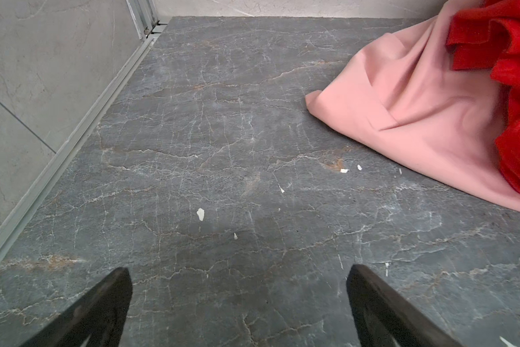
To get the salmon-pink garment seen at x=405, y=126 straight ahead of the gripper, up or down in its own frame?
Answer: up
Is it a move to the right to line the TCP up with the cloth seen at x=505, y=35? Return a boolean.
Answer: True
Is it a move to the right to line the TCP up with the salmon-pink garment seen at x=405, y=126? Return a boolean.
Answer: True
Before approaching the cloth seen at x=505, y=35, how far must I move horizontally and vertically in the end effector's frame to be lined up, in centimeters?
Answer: 20.5 right / 8.8 up
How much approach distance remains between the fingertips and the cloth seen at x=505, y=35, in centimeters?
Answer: 12.6
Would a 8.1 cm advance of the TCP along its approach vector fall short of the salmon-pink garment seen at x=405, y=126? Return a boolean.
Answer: True
